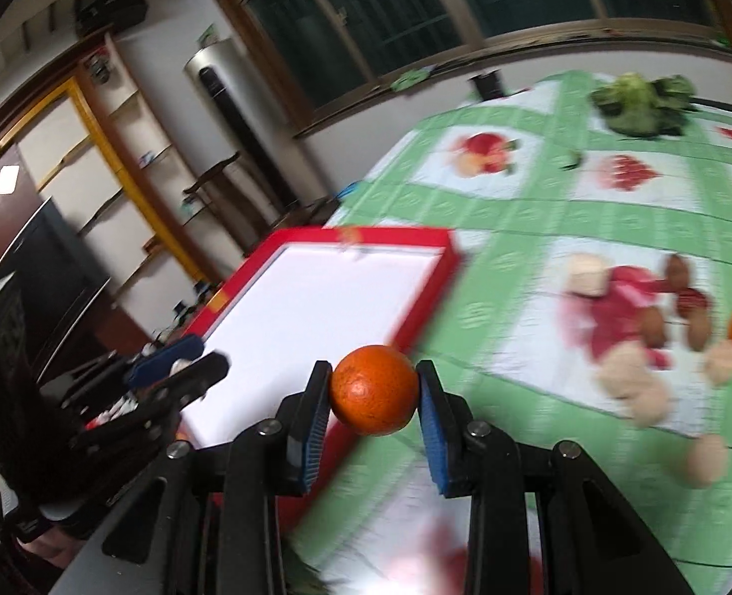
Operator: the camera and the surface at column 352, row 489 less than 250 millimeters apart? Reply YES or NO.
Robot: YES
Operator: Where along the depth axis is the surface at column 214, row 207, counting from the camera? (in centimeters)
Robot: Around 151.4 centimeters.
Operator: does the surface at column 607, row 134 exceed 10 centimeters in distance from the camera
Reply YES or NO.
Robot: YES
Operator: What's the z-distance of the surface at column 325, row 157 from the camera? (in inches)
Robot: About 75.6 inches.
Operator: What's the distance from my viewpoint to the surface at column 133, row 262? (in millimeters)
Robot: About 1528 millimeters from the camera.
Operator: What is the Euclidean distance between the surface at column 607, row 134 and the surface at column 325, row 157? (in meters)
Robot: ~1.895 meters
